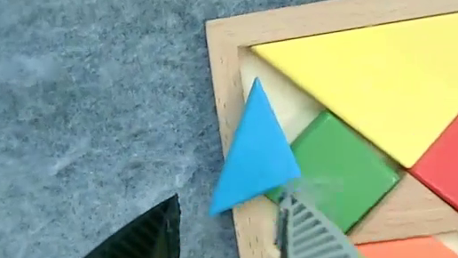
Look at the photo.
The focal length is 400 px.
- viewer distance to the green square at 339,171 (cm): 13.7
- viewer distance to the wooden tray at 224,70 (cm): 13.2
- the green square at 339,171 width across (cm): 3.6
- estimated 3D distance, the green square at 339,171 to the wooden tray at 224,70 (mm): 52
